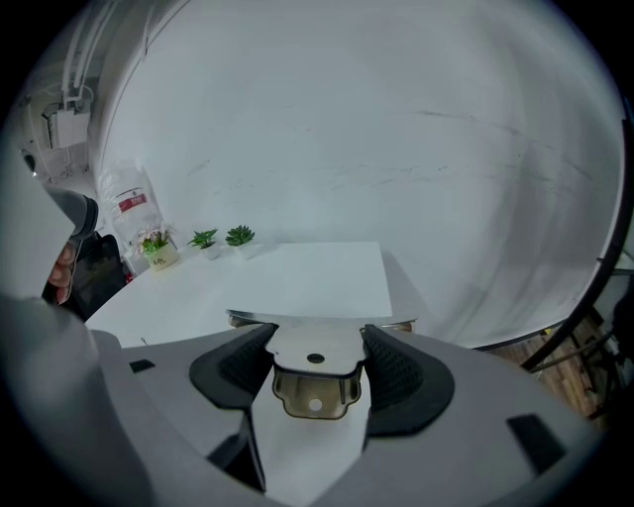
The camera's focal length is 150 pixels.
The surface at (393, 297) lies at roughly 488 mm from the camera.
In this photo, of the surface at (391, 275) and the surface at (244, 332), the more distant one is the surface at (391, 275).
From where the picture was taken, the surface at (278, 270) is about 314 mm away.
